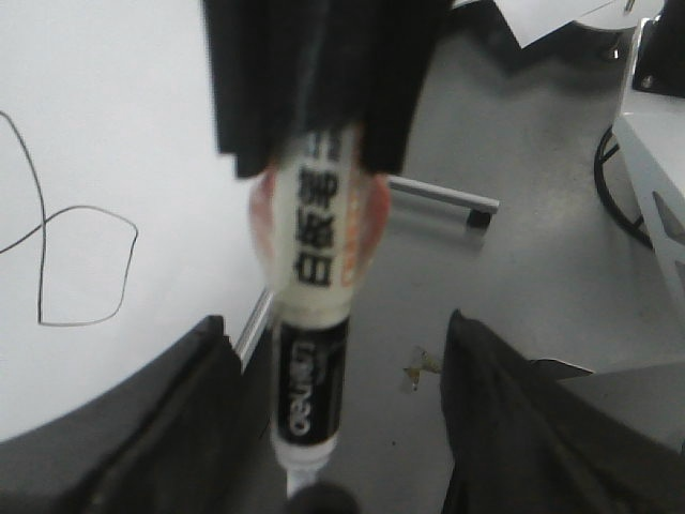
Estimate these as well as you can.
For the spot at (599, 305) versus the spot at (587, 411), closer to the camera is the spot at (587, 411).
The camera depth at the spot at (629, 222) is 1328 mm.
The distance from the camera to the spot at (351, 267) comes out to 92 mm.
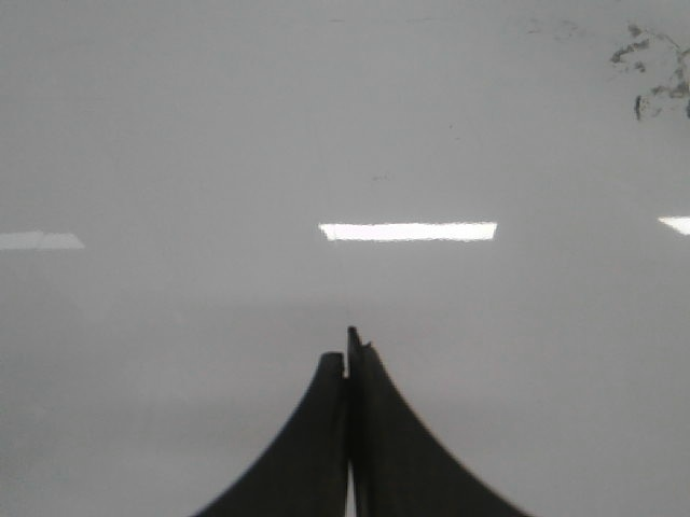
The camera depth at the spot at (470, 284) is 307 mm.
The distance from the camera to the spot at (28, 229) comes out to 332 mm.
